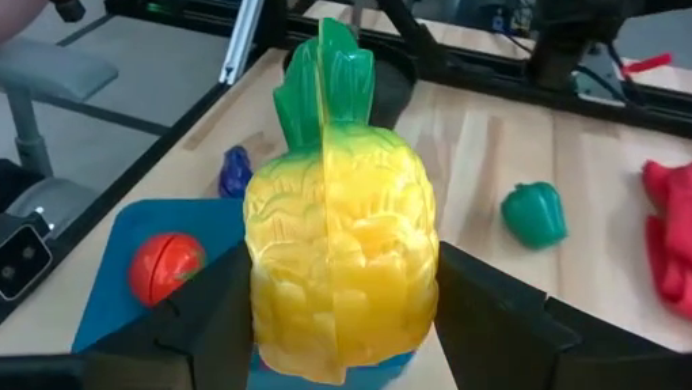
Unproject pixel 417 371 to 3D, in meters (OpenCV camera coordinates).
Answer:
(0.047, 0.118, 0.303)

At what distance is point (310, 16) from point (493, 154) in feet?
1.112

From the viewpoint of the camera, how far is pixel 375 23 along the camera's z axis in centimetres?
67.2

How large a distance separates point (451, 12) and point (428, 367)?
2.456m

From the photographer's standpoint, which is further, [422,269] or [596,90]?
[596,90]

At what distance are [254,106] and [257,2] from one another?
0.466ft

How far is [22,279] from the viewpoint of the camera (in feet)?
0.968

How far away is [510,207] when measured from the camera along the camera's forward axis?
1.262ft

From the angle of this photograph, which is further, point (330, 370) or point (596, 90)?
point (596, 90)

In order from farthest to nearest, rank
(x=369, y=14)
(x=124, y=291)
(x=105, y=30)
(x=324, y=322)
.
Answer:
(x=105, y=30), (x=369, y=14), (x=124, y=291), (x=324, y=322)

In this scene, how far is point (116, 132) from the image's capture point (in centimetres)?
176.2

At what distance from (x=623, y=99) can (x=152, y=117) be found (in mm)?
1778

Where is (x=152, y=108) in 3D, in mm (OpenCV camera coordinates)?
(-867, -389, 1907)

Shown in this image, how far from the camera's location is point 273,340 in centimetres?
9.3

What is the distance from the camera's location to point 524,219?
37.7cm

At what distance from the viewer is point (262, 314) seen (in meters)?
0.092

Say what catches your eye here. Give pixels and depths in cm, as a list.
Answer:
- crown (324, 71): 10.2 cm
- red tomato (163, 268): 28.0 cm

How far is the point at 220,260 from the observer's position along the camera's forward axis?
0.300 feet
